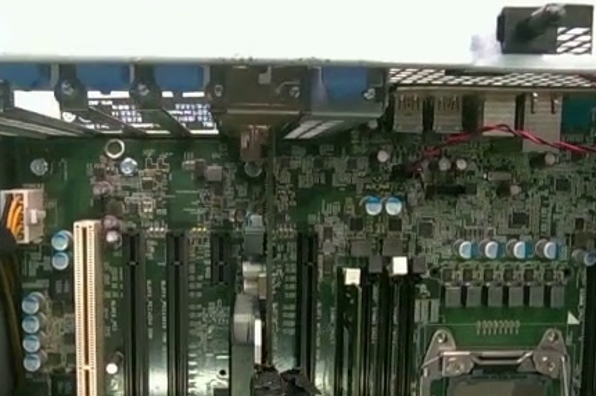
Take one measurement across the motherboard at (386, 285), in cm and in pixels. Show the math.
Physical size ≈ 27.6 cm
Edges: (23, 276), (588, 291)
Apparent size = √((588 - 23)² + (291 - 276)²) = 565 px
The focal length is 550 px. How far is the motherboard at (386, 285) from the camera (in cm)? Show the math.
Depth = focal length × physical size / apparent size = 550 × 27.6 / 565 = 26.9 cm
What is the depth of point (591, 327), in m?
0.27
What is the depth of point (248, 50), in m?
0.11
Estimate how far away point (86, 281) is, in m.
0.25
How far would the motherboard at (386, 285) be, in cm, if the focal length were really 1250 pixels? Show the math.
Depth = focal length × physical size / apparent size = 1250 × 27.6 / 565 = 61.1 cm
